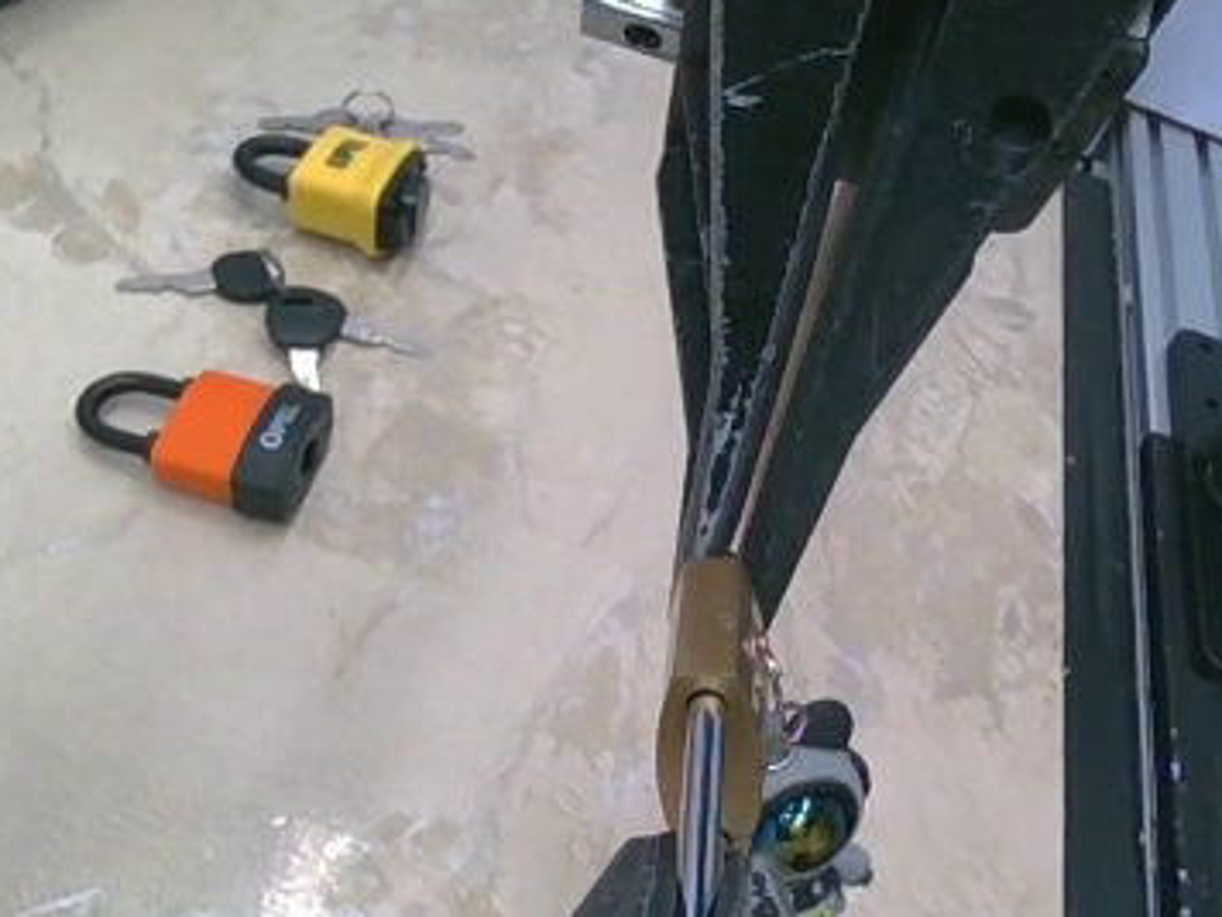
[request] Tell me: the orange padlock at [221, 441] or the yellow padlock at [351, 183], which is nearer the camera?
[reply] orange padlock
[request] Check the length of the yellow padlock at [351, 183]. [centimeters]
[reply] 6.8
